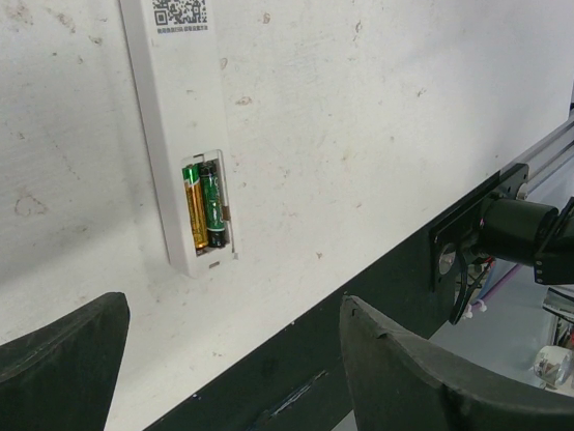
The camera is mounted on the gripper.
**Question:** State the distance between the gripper fingertips and the blackish-green battery at 209,175. A rough figure will do.
**Answer:** 9cm.

